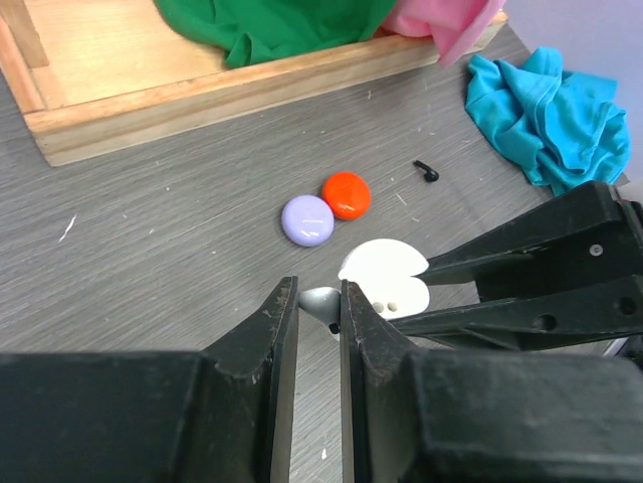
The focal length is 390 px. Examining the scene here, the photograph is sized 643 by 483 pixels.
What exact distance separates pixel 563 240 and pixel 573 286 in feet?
0.079

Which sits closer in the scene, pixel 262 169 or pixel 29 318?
pixel 29 318

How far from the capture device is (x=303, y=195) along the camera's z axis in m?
0.365

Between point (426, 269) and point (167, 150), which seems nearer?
point (426, 269)

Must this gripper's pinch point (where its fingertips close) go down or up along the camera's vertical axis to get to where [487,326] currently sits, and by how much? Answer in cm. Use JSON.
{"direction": "down", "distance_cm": 2.5}

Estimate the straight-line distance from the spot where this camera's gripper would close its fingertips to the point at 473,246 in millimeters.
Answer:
105

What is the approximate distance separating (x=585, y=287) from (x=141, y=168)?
13.19 inches

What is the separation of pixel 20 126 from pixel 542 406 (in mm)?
410

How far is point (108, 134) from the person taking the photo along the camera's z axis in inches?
12.43

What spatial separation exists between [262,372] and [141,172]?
1.073 feet

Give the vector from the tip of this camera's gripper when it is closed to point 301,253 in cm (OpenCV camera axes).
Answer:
(-1.6, -0.8, 21.6)

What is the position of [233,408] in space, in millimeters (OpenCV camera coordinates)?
(-11, 21, 49)

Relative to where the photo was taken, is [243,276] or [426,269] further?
[243,276]

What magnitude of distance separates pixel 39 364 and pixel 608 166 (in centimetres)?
57.6

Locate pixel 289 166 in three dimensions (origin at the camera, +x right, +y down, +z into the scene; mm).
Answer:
(-32, -76, 393)

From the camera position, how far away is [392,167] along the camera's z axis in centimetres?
43.6

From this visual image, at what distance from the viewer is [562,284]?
0.669 feet

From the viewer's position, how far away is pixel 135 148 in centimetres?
34.8

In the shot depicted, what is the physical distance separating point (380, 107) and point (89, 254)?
339 mm

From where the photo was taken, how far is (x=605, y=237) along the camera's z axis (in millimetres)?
186

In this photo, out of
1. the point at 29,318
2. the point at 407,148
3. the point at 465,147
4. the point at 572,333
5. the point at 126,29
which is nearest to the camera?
the point at 572,333

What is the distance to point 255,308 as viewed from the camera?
334 mm

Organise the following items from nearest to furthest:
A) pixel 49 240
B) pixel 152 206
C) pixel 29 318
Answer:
pixel 29 318, pixel 49 240, pixel 152 206

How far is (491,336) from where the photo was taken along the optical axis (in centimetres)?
20.7

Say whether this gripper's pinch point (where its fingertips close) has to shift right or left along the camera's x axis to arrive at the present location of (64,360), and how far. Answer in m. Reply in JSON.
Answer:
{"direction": "left", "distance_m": 0.020}

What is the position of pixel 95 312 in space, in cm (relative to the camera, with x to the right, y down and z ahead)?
(-17.0, 5.2, 29.4)

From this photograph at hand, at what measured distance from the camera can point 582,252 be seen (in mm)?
195
